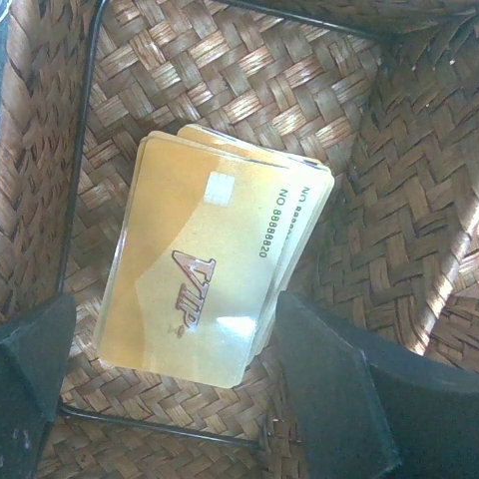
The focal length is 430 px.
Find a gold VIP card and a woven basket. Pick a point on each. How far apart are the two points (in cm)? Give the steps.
Gold VIP card: pixel (212, 205), depth ≈ 15.2 cm
Woven basket: pixel (406, 117), depth ≈ 13.9 cm
Difference across the image ≈ 6.8 cm
Depth difference = 15.2 - 13.9 = 1.3 cm
Distance = sqrt(difference across the image^2 + depth difference^2) = sqrt(6.8^2 + 1.3^2) = 6.9 cm
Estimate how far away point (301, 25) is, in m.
0.16
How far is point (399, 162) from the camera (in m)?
0.14
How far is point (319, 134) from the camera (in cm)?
17.1
